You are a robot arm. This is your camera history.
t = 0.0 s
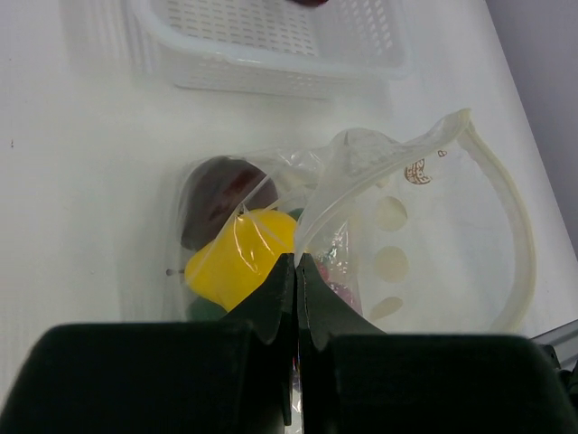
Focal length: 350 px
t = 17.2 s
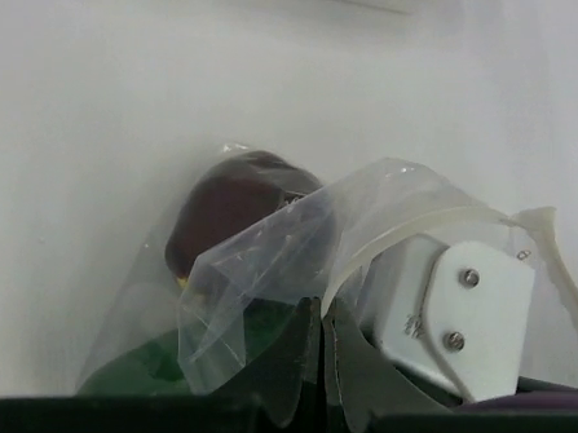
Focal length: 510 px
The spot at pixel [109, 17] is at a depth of 30.1 cm.
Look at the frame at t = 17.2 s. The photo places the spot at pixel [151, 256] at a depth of 28.1 cm.
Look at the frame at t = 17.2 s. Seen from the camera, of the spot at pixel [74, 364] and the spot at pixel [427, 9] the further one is the spot at pixel [427, 9].
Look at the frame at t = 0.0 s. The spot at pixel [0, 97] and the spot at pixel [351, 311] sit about 33.0 cm from each other.
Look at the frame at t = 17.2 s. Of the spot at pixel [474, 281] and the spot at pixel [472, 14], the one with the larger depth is the spot at pixel [472, 14].
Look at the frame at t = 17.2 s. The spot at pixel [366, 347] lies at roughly 10.1 cm from the camera.
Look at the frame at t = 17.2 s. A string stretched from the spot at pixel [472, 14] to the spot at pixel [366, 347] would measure 40.7 cm.
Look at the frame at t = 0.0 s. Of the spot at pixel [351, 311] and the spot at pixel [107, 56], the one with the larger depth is the spot at pixel [107, 56].
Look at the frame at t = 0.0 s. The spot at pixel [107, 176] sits 29.3 cm from the camera.
